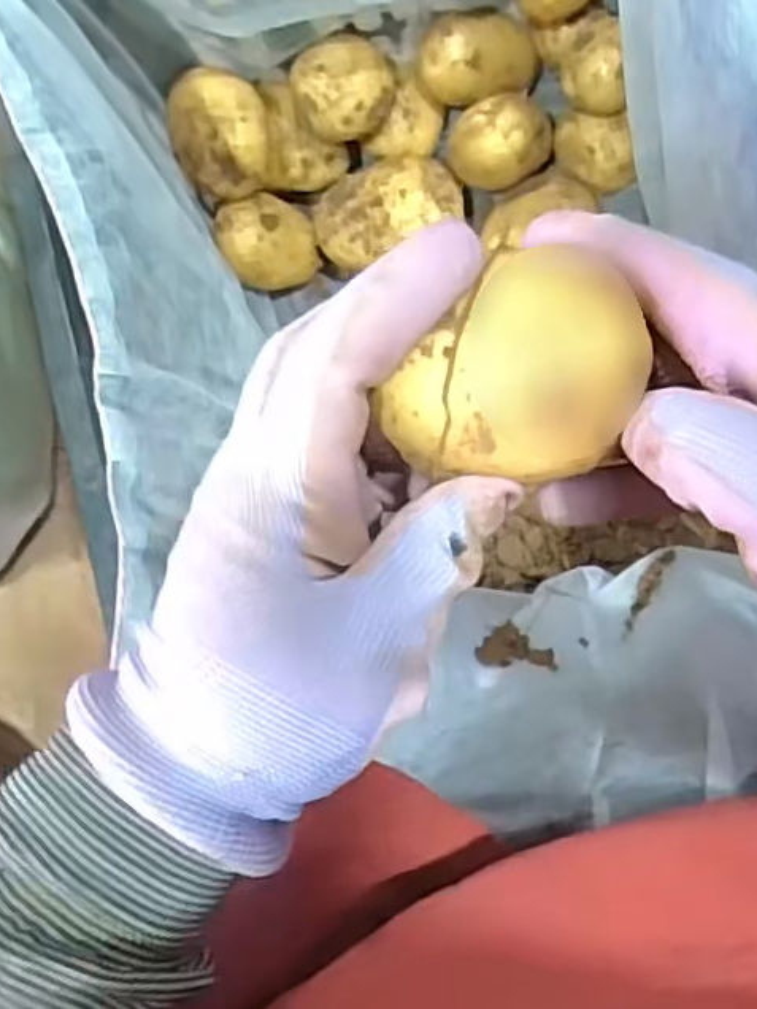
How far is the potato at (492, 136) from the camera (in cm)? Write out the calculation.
Edge pixels: (447, 142), (553, 142)
True span ≈ 6.7 cm
Span in the image = 553 − 447 = 106 px
Focal length ≈ 940 px
Depth = focal length × true span ÷ span in the image = 940 × 6.7 ÷ 106 = 59.4 cm
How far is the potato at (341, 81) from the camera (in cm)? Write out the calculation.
Edge pixels: (341, 33), (341, 143)
True span ≈ 7.0 cm
Span in the image = 143 − 33 = 110 px
Depth = focal length × true span ÷ span in the image = 940 × 7.0 ÷ 110 = 59.8 cm
